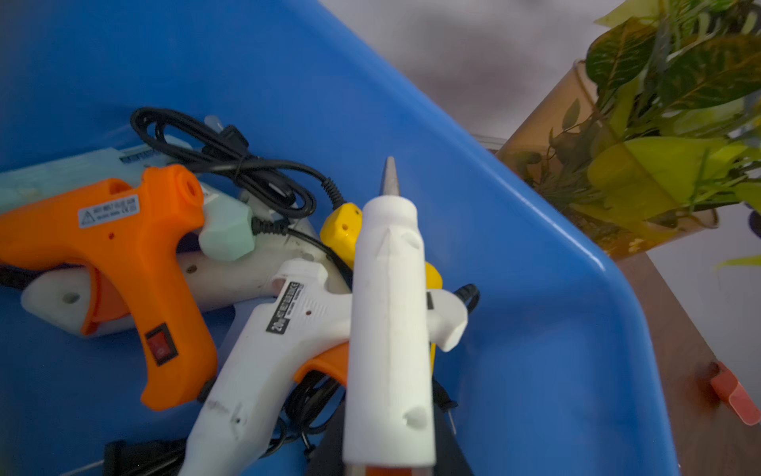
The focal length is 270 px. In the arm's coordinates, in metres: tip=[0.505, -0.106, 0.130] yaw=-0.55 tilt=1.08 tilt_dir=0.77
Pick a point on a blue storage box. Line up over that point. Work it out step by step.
Blue storage box: at (551, 371)
Spot straight below the gripper: (381, 409)
Offset right in the image ≈ 0.146 m
Offset up in the image ≈ 0.028 m
Image right, in the arm's axes = (cos(yaw), sin(yaw)) = (cos(-0.55), sin(-0.55)) = (0.853, -0.523)
Image up, in the arm's axes = (-sin(yaw), cos(yaw)) = (0.523, 0.853)
Move = offset right × image right + offset up × image up = 0.146 × (0.853, -0.523) + 0.028 × (0.523, 0.853) = (0.139, -0.052) m
Goal = tip + move = (0.505, -0.106) + (0.139, -0.052) = (0.644, -0.158) m
Length of the move = √(0.139² + (-0.052)²) = 0.148 m
Lined up before moving (within 0.02 m)? 0.148 ≥ 0.02, so no
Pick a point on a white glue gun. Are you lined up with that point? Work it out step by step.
White glue gun: at (291, 329)
Spot straight below the gripper: (381, 409)
Offset right in the image ≈ -0.032 m
Offset up in the image ≈ 0.031 m
Image right, in the arm's axes = (cos(yaw), sin(yaw)) = (cos(-0.55), sin(-0.55)) = (0.853, -0.523)
Image up, in the arm's axes = (-sin(yaw), cos(yaw)) = (0.523, 0.853)
Move = offset right × image right + offset up × image up = -0.032 × (0.853, -0.523) + 0.031 × (0.523, 0.853) = (-0.011, 0.043) m
Goal = tip + move = (0.505, -0.106) + (-0.011, 0.043) = (0.494, -0.063) m
Length of the move = √((-0.011)² + 0.043²) = 0.044 m
Lined up (within 0.02 m)? 0.044 ≥ 0.02, so no
